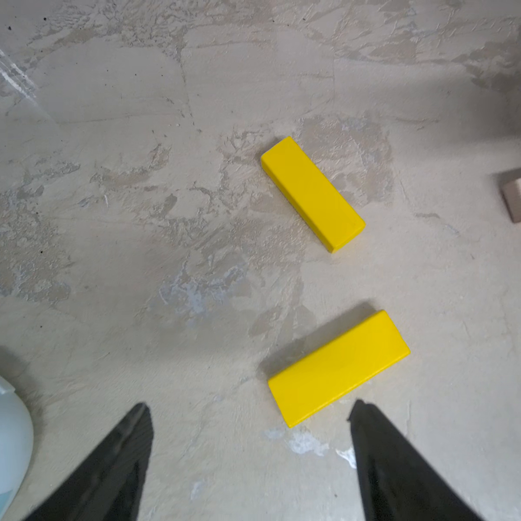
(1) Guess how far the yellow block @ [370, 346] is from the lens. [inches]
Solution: Roughly 7.5 in
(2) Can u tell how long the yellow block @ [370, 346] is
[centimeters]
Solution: Roughly 9.0 cm
